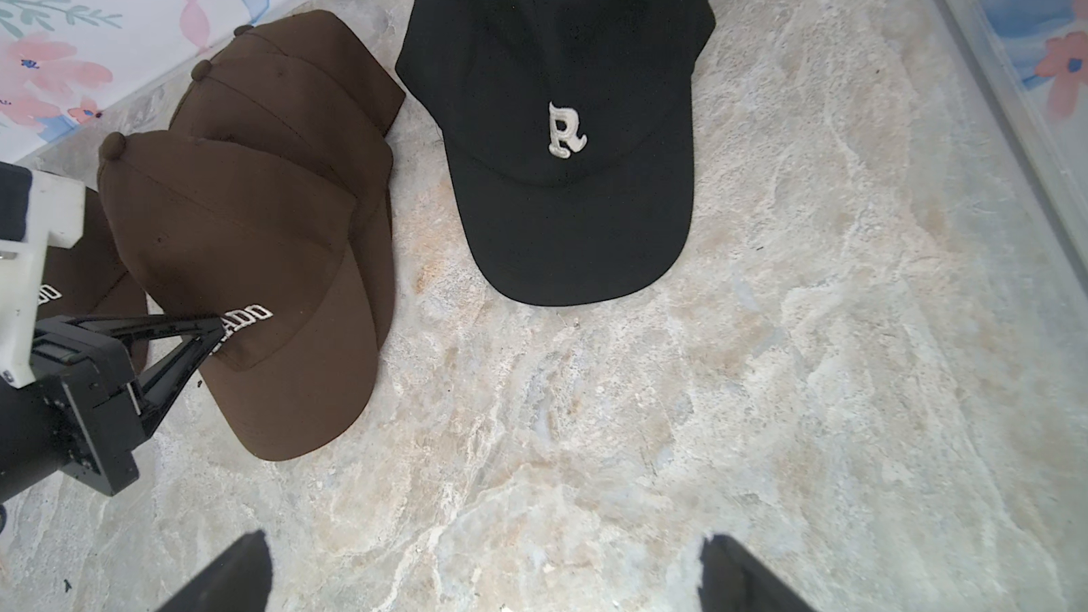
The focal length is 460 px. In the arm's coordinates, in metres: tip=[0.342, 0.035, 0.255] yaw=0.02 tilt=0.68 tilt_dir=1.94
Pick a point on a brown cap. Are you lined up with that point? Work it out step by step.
Brown cap: at (229, 224)
Spot straight below the gripper: (587, 437)
Gap right in the picture ≈ -0.207 m
Gap up in the picture ≈ 0.125 m
Picture right, in the arm's axes = (cos(yaw), sin(yaw)) = (cos(0.02), sin(0.02)) = (1.000, 0.020)
Picture up, in the arm's axes = (-sin(yaw), cos(yaw)) = (-0.020, 1.000)
Move = gap right × picture right + gap up × picture up = -0.207 × (1.000, 0.020) + 0.125 × (-0.020, 1.000) = (-0.209, 0.121) m
Goal = tip + move = (0.342, 0.035) + (-0.209, 0.121) = (0.133, 0.156) m
Length of the move = √((-0.209)² + 0.121²) = 0.241 m
Lined up (within 0.02 m)? 0.241 ≥ 0.02, so no
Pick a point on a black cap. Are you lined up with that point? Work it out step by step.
Black cap: at (560, 23)
Spot straight below the gripper: (587, 437)
Gap right in the picture ≈ 0.002 m
Gap up in the picture ≈ 0.211 m
Picture right, in the arm's axes = (cos(yaw), sin(yaw)) = (cos(0.02), sin(0.02)) = (1.000, 0.020)
Picture up, in the arm's axes = (-sin(yaw), cos(yaw)) = (-0.020, 1.000)
Move = gap right × picture right + gap up × picture up = 0.002 × (1.000, 0.020) + 0.211 × (-0.020, 1.000) = (-0.002, 0.211) m
Goal = tip + move = (0.342, 0.035) + (-0.002, 0.211) = (0.340, 0.246) m
Length of the move = √((-0.002)² + 0.211²) = 0.211 m
Lined up (within 0.02 m)? 0.211 ≥ 0.02, so no
